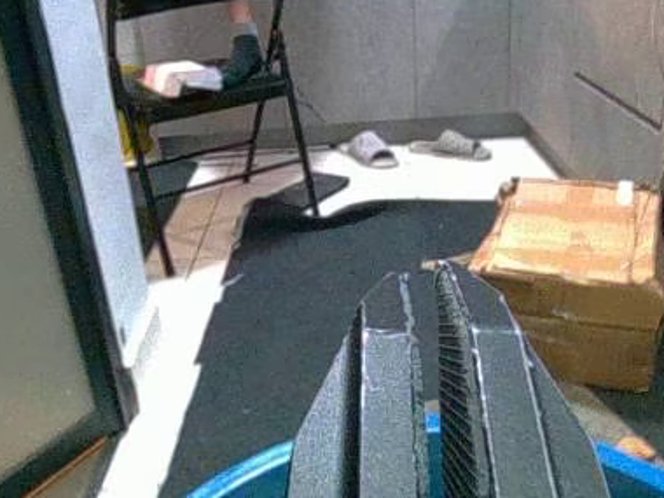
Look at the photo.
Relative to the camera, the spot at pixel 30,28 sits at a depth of 906 mm.
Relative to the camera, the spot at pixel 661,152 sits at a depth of 1340 mm.
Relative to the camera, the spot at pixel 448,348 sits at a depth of 93 mm.
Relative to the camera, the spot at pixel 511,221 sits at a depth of 1281 mm.
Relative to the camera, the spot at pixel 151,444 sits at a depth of 1124 mm.
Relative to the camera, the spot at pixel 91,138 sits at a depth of 1082 mm.
